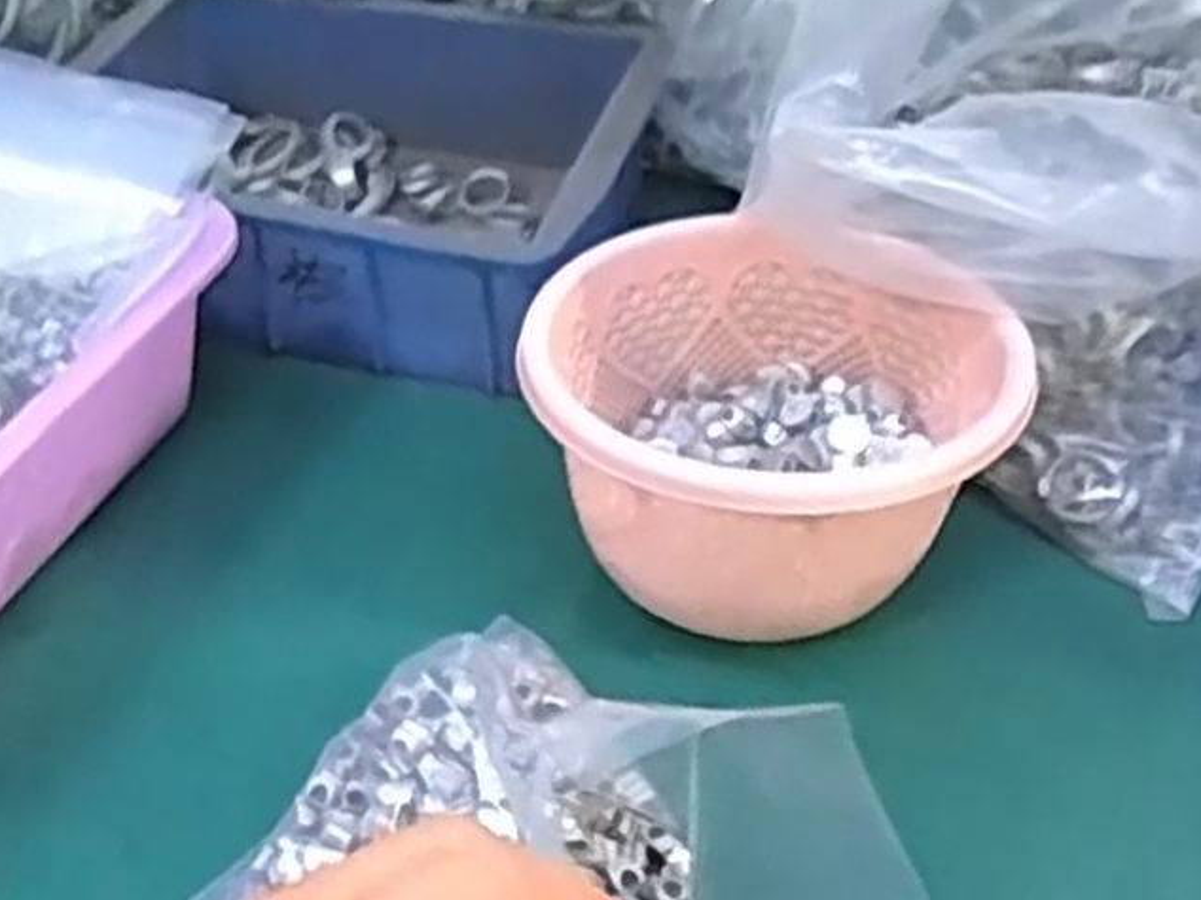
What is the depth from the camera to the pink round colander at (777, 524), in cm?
46.1
